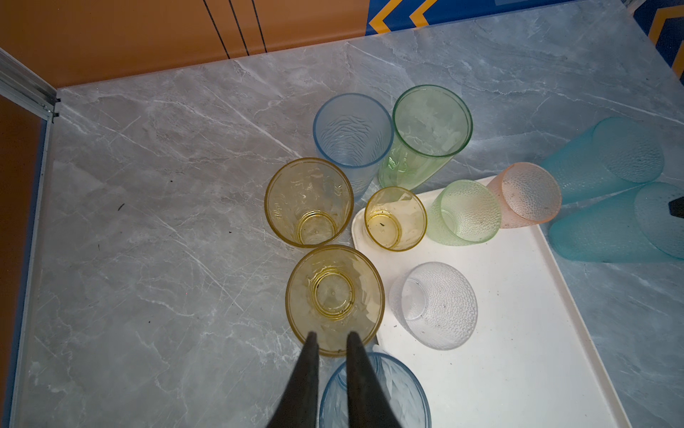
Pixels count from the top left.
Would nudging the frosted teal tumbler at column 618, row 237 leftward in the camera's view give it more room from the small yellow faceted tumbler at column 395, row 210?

no

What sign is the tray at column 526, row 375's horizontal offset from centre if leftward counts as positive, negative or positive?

negative

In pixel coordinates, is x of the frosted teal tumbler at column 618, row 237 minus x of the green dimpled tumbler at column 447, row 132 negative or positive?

positive

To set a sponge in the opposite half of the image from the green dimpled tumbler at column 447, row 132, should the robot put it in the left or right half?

left

